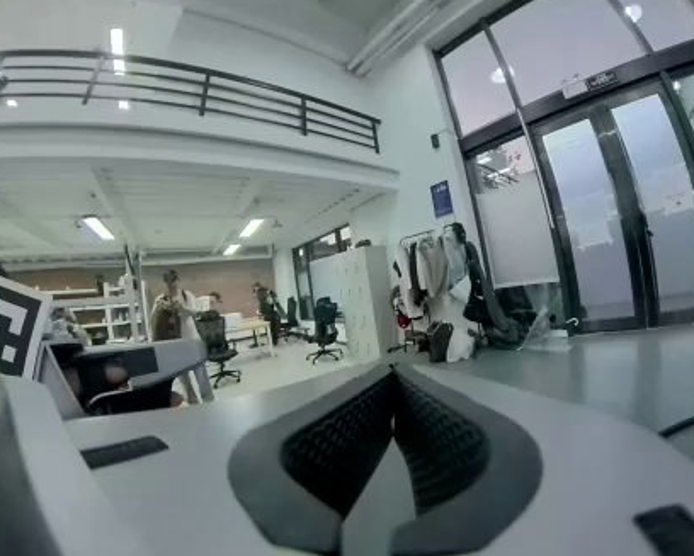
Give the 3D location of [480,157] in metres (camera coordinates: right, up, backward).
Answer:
(1.819, 1.648, -2.983)

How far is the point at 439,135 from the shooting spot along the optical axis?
307.5 centimetres

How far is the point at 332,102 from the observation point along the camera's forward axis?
3.522 metres

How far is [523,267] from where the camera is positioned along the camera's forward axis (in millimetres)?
2787

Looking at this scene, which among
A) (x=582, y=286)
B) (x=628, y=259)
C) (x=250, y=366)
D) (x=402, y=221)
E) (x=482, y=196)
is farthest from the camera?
(x=250, y=366)

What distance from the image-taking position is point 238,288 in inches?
252.59

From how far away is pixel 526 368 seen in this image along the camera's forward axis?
2.002 meters

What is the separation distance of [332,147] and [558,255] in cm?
314.2

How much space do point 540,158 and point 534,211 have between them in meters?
0.662

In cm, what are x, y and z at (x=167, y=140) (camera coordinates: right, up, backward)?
(-182.9, 127.4, -212.9)

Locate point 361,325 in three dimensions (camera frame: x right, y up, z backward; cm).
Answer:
(23.1, -79.8, -432.4)

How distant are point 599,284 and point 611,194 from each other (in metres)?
1.013

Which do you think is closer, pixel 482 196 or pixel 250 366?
pixel 482 196

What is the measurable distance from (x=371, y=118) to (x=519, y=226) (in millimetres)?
3002

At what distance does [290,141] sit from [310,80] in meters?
1.567

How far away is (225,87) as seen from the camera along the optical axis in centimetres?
253.8

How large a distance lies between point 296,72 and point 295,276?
14.431 feet

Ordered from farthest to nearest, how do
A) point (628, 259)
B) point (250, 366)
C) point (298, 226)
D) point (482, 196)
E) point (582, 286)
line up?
point (298, 226)
point (250, 366)
point (482, 196)
point (582, 286)
point (628, 259)

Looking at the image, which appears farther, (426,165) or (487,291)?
(426,165)

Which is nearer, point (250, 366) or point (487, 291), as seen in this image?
point (487, 291)

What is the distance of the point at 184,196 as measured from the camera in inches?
139.34

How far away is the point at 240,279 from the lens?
21.082 feet

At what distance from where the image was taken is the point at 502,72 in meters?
2.438
